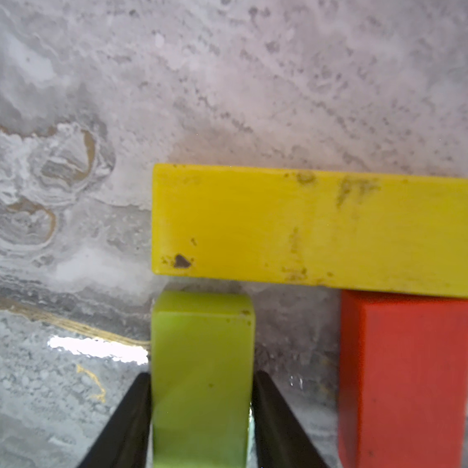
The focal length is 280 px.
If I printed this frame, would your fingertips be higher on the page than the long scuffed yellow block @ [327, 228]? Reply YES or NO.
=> NO
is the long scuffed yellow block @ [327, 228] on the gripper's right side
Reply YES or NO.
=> YES
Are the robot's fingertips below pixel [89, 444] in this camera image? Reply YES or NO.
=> NO
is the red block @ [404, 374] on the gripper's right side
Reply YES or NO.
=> YES
